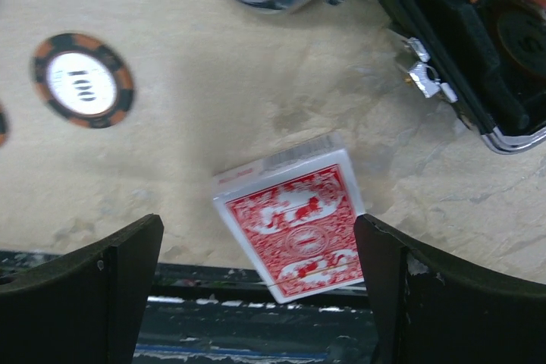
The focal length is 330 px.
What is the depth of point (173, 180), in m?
0.168
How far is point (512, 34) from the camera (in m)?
0.107
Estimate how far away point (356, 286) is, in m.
0.222
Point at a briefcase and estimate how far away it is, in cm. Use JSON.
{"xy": [465, 95], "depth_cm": 10.7}
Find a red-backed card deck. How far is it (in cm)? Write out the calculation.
Pixel: (290, 224)
Endpoints: (240, 246), (362, 201)
Span in pixels = √((362 − 240)² + (246 − 201)²) = 130 px
Real span ≈ 6.5 cm
Distance from the camera = focal length × real span / span in pixels = 330 × 6.5 / 130 = 16.5 cm
